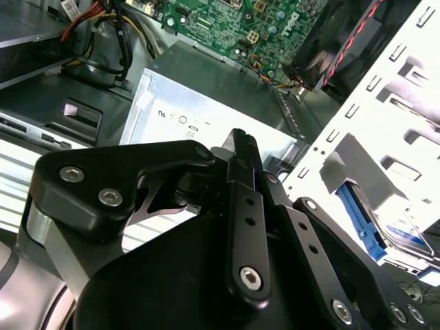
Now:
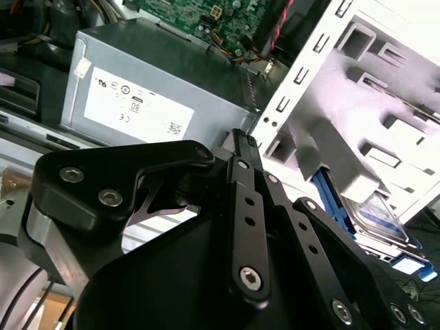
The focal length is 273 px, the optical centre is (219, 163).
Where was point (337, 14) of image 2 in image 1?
[390, 58]
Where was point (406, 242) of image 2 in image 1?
[432, 255]
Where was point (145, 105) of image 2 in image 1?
[200, 133]
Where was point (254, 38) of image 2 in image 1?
[295, 65]
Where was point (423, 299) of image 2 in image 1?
[428, 301]
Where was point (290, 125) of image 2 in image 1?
hidden
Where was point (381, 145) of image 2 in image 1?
[403, 160]
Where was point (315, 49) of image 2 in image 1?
[367, 89]
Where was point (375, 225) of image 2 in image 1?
[403, 239]
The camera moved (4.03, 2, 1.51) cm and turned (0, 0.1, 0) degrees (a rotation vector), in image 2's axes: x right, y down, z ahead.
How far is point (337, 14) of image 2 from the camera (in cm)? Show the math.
In image 1: (390, 58)
Lens distortion: small
Without the rotation = (390, 58) rotated by (0, -0.1, 0) degrees = (389, 58)
Shift in x = 389 - 337 = 52 px
Pixels from centre = 389 - 219 = 170 px
Depth = (focal length × move right - pixels from centre × move ahead) / shift = (273 × 4.03 - 170 × 1.51) / 52 = (1100.19 - 256.7) / 52 = 843.49 / 52 = 16.2 cm
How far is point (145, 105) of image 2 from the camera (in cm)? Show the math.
In image 1: (200, 133)
Lens distortion: small
Without the rotation = (200, 133) rotated by (0, -0.1, 0) degrees = (200, 133)
Shift in x = 200 - 145 = 55 px
Pixels from centre = 200 - 219 = -19 px
Depth = (focal length × move right - pixels from centre × move ahead) / shift = (273 × 4.03 - (-19) × 1.51) / 55 = (1100.19 - (-28.69)) / 55 = 1128.88 / 55 = 20.5 cm
